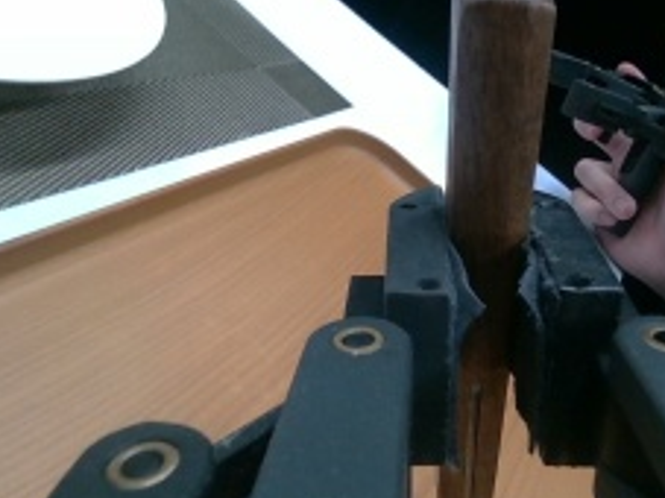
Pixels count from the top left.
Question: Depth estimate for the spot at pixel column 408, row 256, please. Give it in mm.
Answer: 88 millimeters

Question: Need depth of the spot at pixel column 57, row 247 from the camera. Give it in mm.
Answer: 225 millimeters

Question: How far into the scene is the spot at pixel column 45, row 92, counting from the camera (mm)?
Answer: 291 millimeters

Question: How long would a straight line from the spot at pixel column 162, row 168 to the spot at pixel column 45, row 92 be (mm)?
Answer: 59 millimeters

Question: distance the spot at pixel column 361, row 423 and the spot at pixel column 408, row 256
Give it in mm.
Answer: 33 millimeters

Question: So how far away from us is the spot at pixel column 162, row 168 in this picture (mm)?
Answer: 294 millimeters

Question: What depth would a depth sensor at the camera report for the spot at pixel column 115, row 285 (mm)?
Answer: 231 millimeters

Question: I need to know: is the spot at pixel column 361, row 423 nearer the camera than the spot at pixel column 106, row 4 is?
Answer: Yes

